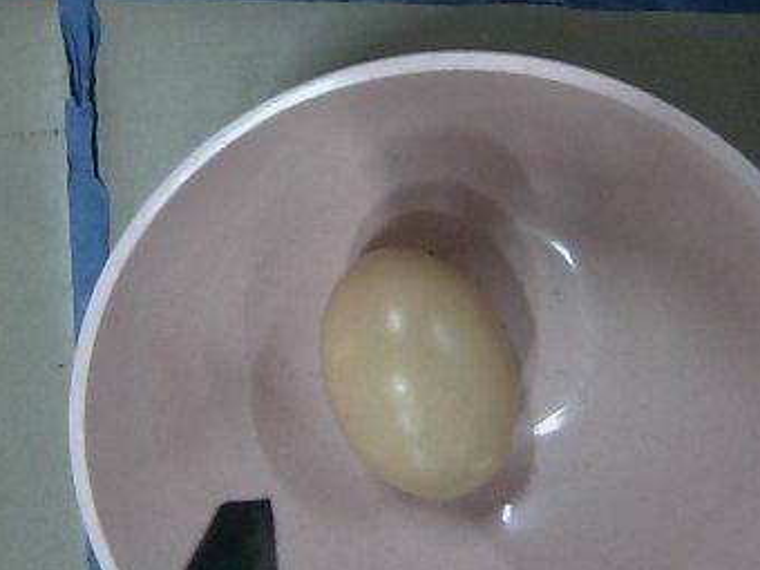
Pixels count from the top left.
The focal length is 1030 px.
The camera sees the egg at a depth of 223 mm.
To fit around the egg, the fingers should spread 41 mm.
In this image, the depth of the pink bowl is roughly 233 mm.
